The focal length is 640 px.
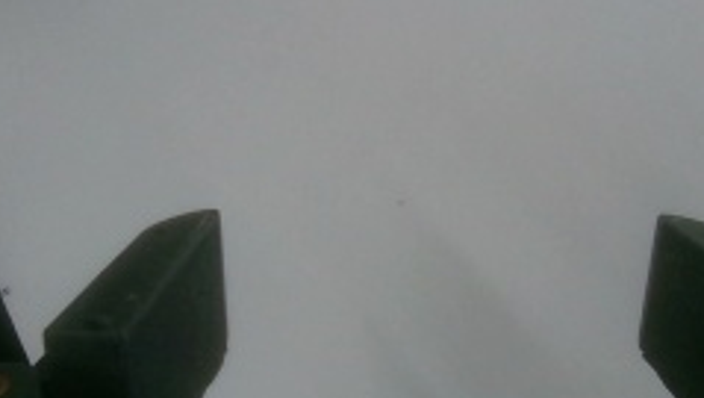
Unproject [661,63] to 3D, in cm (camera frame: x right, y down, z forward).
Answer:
(11.5, -5.0, 23.3)

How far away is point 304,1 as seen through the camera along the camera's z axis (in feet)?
0.908

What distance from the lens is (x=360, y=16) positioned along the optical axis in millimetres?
267

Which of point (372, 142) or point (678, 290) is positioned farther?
point (372, 142)

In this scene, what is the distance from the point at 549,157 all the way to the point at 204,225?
0.155 metres

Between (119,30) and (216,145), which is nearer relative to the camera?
(216,145)

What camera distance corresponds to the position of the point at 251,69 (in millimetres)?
261

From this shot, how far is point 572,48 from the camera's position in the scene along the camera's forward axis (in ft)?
0.797

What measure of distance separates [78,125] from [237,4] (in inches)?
3.32

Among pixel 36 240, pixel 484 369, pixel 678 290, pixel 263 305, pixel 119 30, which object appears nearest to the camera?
pixel 678 290

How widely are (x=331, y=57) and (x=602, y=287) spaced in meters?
0.136

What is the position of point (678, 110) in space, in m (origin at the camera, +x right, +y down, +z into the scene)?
(0.116, -0.031, 0.222)

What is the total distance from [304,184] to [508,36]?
10.0cm

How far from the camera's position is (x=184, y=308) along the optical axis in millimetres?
83

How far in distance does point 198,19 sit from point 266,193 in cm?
9.9

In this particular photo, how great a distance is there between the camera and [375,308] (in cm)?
20.0

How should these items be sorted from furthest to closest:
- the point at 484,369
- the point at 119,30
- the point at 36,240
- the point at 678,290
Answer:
the point at 119,30 > the point at 36,240 > the point at 484,369 > the point at 678,290

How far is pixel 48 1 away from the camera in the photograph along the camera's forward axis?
300 millimetres

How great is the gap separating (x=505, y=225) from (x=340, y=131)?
71 millimetres

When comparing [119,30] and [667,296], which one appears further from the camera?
[119,30]

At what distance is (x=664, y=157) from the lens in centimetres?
21.3

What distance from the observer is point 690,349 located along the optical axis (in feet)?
0.283

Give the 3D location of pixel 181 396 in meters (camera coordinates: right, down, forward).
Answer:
(-0.021, 0.025, 0.081)
